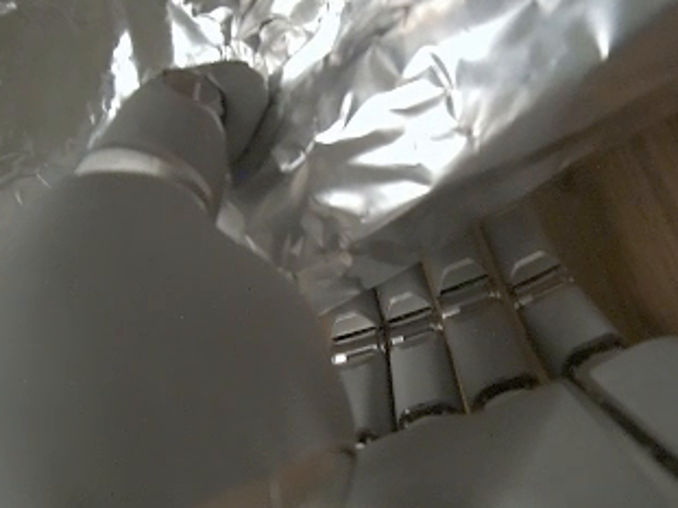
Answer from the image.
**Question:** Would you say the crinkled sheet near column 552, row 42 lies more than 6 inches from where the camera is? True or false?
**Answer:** false

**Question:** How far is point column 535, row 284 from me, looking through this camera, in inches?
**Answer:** 3.8 inches

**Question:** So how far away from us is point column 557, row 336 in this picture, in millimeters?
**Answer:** 87 millimeters

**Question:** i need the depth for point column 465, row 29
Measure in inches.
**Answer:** 3.6 inches

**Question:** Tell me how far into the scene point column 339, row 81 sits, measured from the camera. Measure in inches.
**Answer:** 4.1 inches

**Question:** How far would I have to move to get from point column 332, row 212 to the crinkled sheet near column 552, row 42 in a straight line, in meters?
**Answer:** 0.050 meters

